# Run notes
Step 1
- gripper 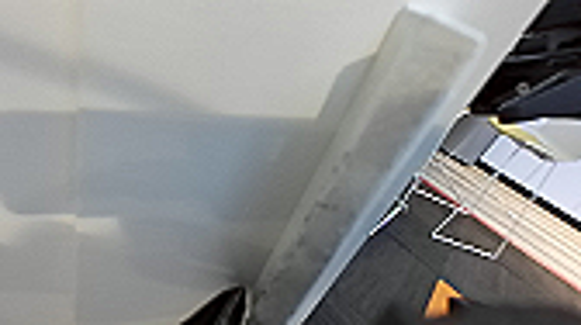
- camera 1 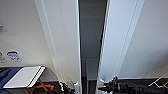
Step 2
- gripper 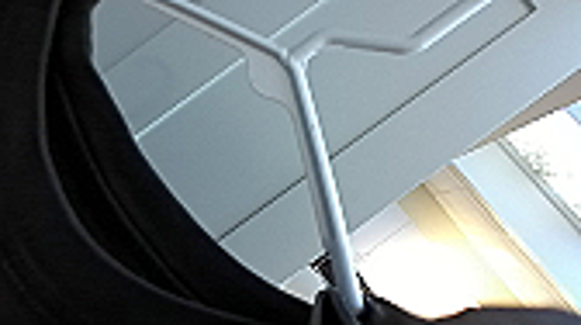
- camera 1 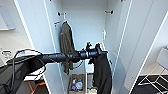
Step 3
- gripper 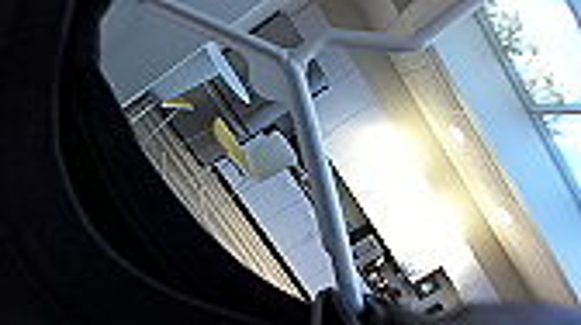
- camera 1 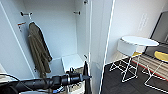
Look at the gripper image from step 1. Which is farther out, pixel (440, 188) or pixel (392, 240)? pixel (440, 188)
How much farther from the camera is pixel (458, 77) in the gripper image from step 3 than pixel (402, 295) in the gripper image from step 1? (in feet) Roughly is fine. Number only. 4
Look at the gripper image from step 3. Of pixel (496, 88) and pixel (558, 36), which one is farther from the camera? pixel (496, 88)
